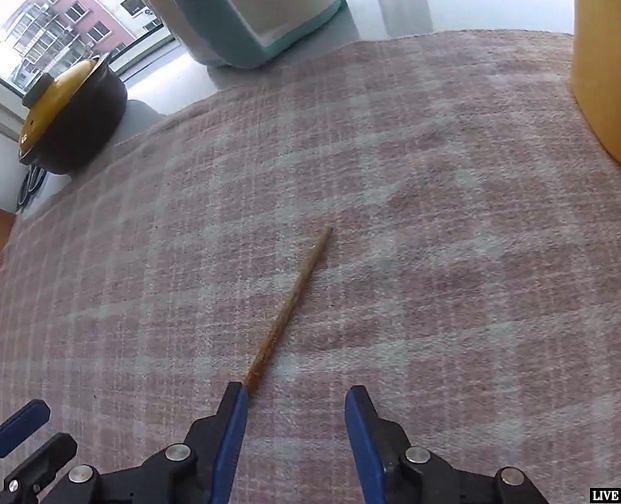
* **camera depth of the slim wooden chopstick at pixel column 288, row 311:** 15.2 centimetres.
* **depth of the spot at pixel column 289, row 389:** 13.7 centimetres.
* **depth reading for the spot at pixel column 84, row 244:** 24.7 centimetres.
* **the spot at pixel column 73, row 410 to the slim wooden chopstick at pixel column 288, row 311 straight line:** 19.3 centimetres.
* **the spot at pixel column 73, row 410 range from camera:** 18.0 centimetres.
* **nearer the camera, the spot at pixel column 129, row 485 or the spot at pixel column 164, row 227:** The spot at pixel column 129, row 485.
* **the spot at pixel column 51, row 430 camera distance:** 18.3 centimetres.
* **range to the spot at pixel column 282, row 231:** 17.2 centimetres.
